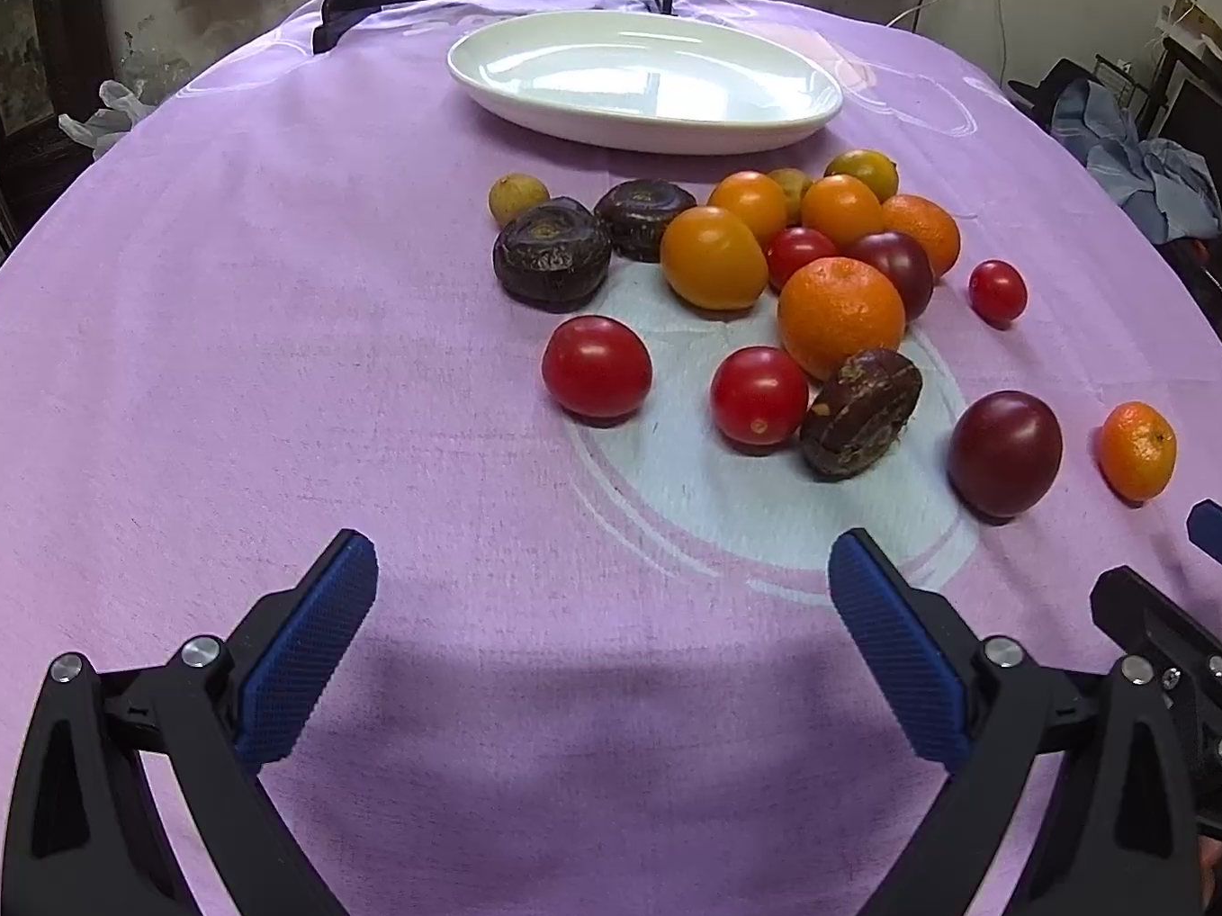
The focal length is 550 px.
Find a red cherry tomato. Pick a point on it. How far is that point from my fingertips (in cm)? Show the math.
Where the fingertips would meet: pixel (600, 526), depth ≈ 13.1 cm
Red cherry tomato: pixel (597, 368), depth ≈ 15.4 cm
Forward = object depth - fingertip depth = 15.4 - 13.1 = 2.3 cm
Right of the fingertips ≈ -0.1 cm
Down from the fingertips ≈ -3.9 cm
Distance = √(forward² + right² + down²) = √(2.3² + (-0.1)² + (-3.9)²) = 4.5 cm
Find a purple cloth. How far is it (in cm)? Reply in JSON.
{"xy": [601, 721], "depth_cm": 11.3}
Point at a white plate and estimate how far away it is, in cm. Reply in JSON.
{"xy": [656, 84], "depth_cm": 34.1}
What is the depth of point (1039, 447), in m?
0.130
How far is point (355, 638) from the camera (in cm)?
12.0
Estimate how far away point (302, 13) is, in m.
0.519
